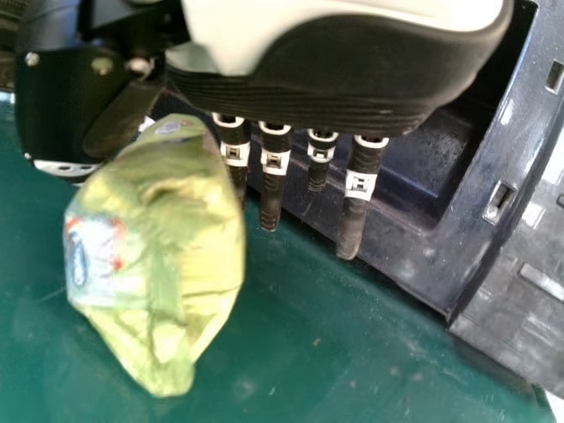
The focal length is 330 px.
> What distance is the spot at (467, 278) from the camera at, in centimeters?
17.8 centimeters
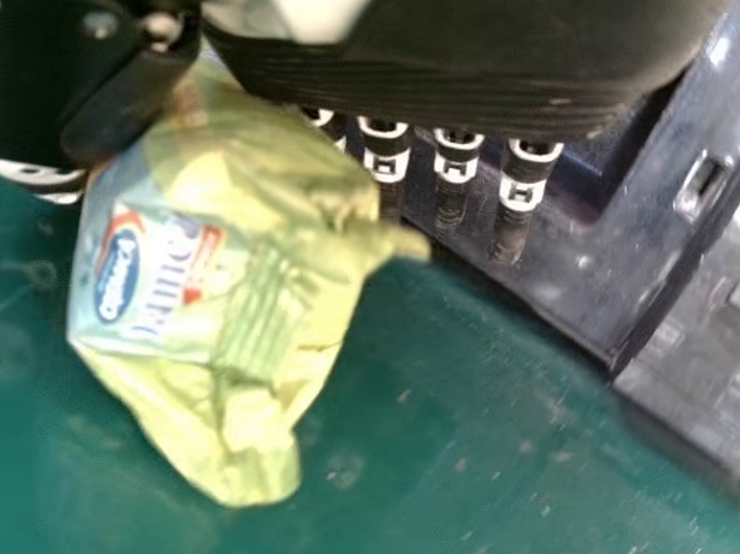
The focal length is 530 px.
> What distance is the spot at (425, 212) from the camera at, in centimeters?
21.8 centimeters
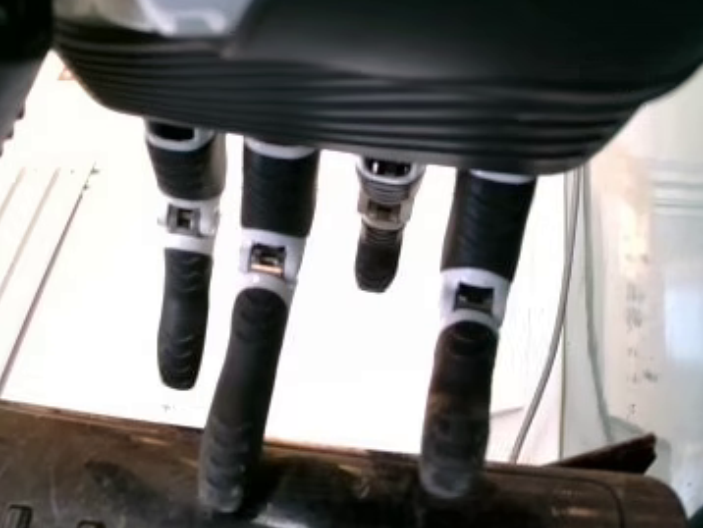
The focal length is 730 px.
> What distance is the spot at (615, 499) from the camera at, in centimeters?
11.1 centimeters
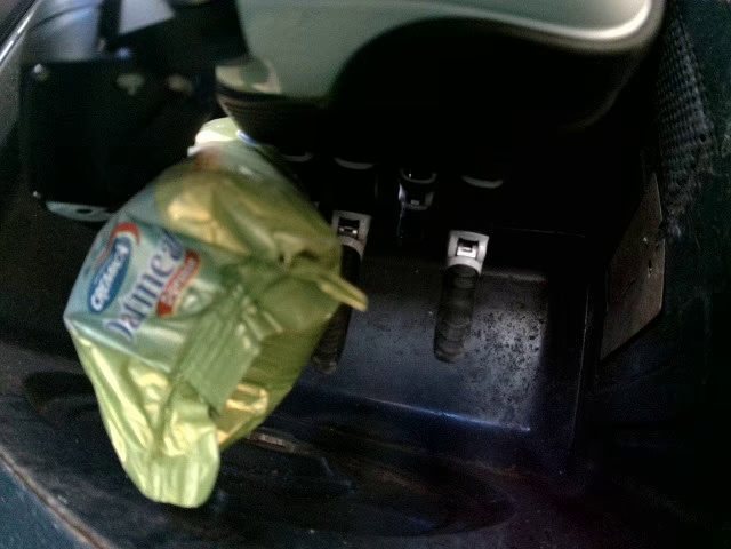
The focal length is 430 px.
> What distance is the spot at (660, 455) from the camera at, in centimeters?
10.4 centimeters
